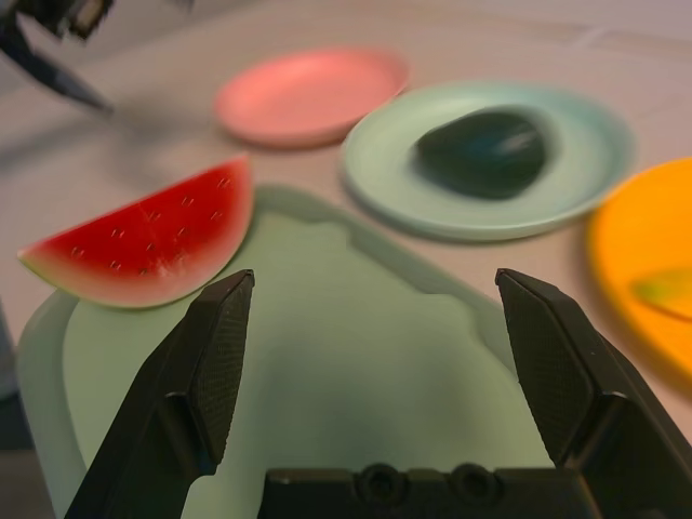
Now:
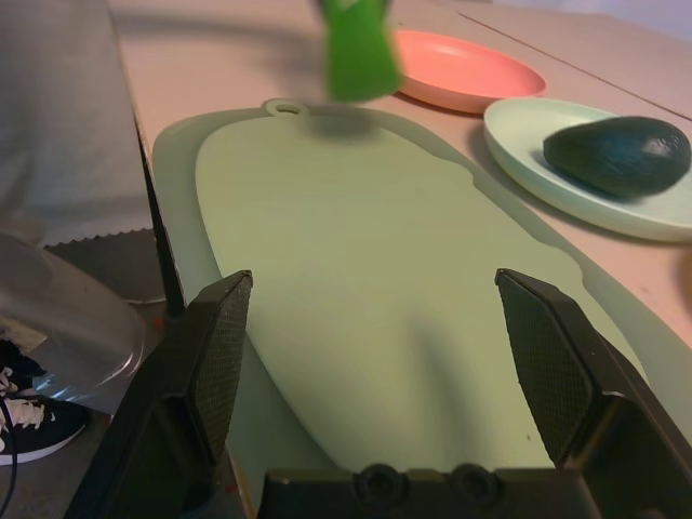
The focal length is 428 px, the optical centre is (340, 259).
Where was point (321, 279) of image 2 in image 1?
hidden
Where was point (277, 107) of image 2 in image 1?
hidden
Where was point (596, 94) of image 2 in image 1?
[464, 51]
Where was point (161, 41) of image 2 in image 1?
[9, 196]
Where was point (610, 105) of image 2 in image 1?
[480, 59]
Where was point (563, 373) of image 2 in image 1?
on the gripper
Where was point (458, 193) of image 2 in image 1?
[337, 261]
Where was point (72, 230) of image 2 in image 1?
hidden
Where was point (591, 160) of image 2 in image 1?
[457, 169]
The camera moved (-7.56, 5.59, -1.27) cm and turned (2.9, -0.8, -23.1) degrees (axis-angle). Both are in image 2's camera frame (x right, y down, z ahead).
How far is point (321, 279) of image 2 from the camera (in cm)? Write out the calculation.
In image 1: hidden, so can't triangulate
Depth ≈ 19.3 cm
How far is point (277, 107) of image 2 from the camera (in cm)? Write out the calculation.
In image 1: hidden, so can't triangulate
Depth ≈ 31.7 cm
